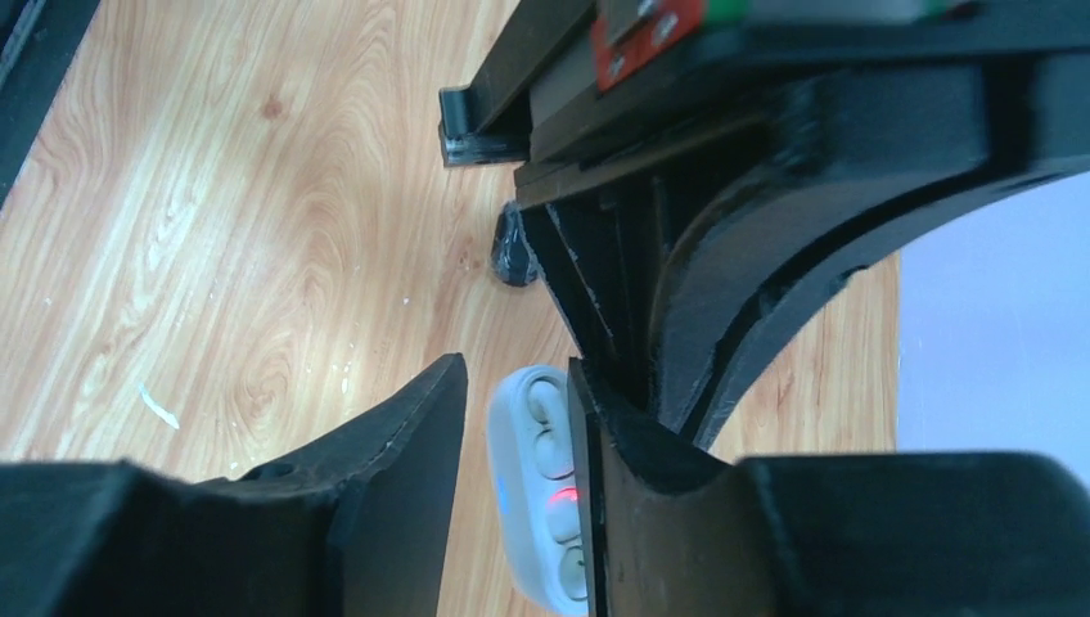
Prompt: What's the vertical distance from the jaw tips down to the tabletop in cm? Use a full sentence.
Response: The fingertips are 24.7 cm off the tabletop.

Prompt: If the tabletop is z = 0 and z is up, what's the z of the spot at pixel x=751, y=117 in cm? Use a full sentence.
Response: Relative to the tabletop, the height of the spot at pixel x=751, y=117 is 35.1 cm.

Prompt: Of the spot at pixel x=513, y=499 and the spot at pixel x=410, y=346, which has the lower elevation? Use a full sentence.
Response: Of the spot at pixel x=513, y=499 and the spot at pixel x=410, y=346, the spot at pixel x=410, y=346 is lower.

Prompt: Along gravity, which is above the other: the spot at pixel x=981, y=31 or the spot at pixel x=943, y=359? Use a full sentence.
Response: The one that's higher is the spot at pixel x=981, y=31.

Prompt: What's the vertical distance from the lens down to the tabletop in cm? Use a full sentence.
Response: The lens's height over the tabletop is 39.0 cm.

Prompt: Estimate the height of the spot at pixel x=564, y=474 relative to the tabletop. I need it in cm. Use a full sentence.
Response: Measured up from the tabletop, the spot at pixel x=564, y=474 is at 25.0 cm.

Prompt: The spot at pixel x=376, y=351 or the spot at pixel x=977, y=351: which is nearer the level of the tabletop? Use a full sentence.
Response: Of the spot at pixel x=376, y=351 and the spot at pixel x=977, y=351, the spot at pixel x=376, y=351 is lower.

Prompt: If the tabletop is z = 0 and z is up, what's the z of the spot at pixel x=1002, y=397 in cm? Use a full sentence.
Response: Measured up from the tabletop, the spot at pixel x=1002, y=397 is at 9.1 cm.

